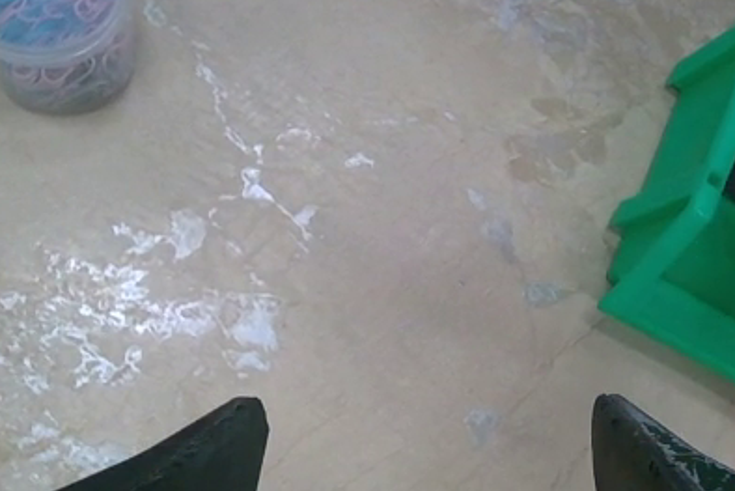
Along the tool's pointing axis, how far past the tip is the green bin at pixel <694, 271>?
=> About 18.4 cm along the axis.
If the gripper were to line up with the green bin at pixel <694, 271>, would it shift left or right?
=> Right, that's it.
